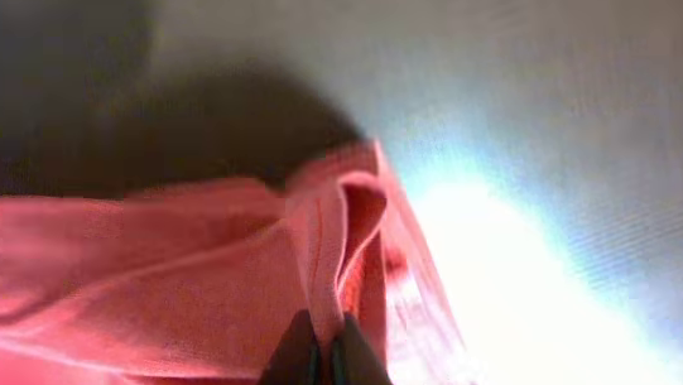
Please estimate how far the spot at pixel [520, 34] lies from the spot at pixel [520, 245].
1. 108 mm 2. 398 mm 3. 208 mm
1.
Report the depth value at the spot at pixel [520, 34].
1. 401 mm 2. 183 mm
2.
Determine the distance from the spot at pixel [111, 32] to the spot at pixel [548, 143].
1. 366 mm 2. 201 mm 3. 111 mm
2.
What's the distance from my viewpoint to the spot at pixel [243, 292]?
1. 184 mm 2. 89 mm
1.
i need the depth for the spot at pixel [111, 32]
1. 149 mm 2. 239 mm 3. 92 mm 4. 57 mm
1.
